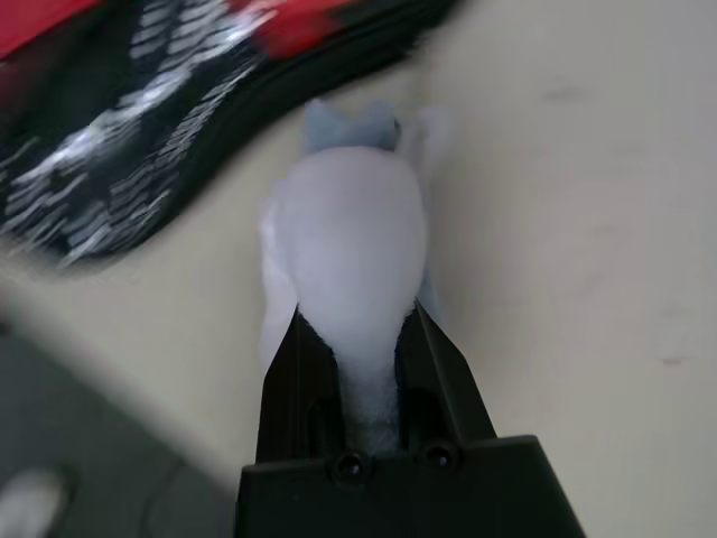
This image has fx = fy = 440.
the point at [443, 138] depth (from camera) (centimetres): 18.6
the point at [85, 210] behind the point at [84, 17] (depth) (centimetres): 3.2
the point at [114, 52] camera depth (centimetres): 14.9
